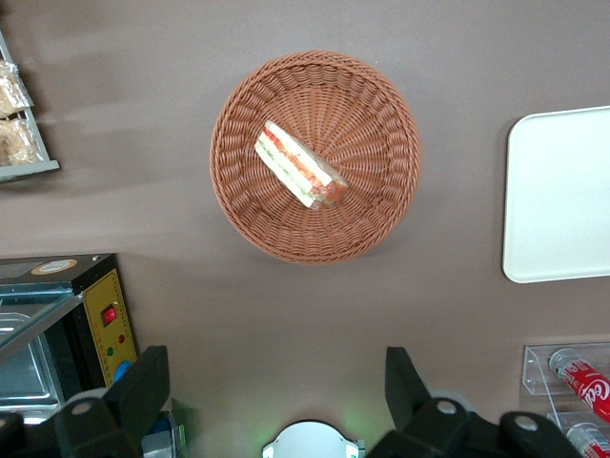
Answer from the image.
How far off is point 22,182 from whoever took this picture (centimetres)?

Roughly 59.9 centimetres

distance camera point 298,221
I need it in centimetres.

Roughly 58.4 centimetres

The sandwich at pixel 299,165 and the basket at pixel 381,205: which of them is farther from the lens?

The basket

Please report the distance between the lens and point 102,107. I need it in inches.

Roughly 22.0 inches

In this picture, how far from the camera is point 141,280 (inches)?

Roughly 25.2 inches

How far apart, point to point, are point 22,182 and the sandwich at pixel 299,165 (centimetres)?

Roughly 47.2 centimetres

